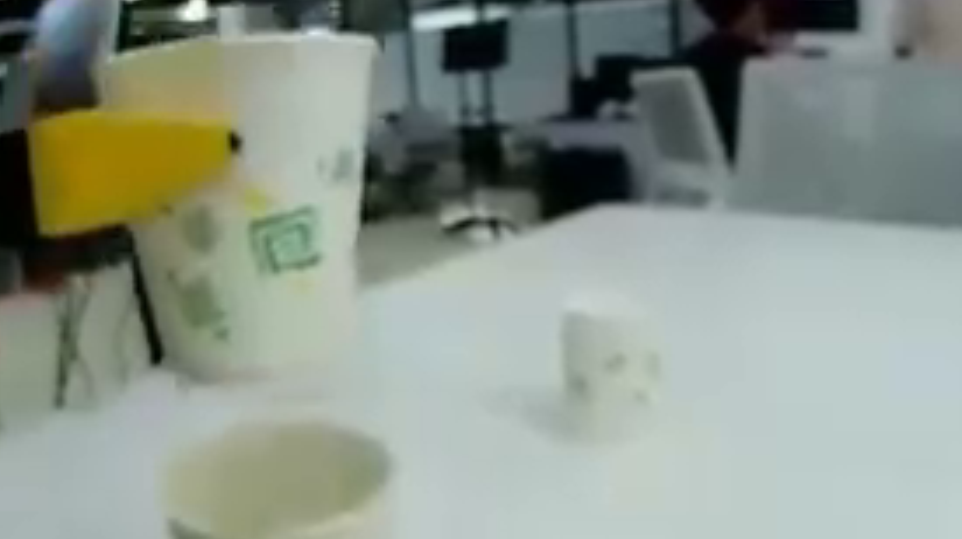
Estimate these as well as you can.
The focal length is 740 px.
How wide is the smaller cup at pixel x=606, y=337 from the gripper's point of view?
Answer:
Approximately 5.9 centimeters
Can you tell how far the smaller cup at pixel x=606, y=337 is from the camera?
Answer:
Approximately 42.3 centimeters
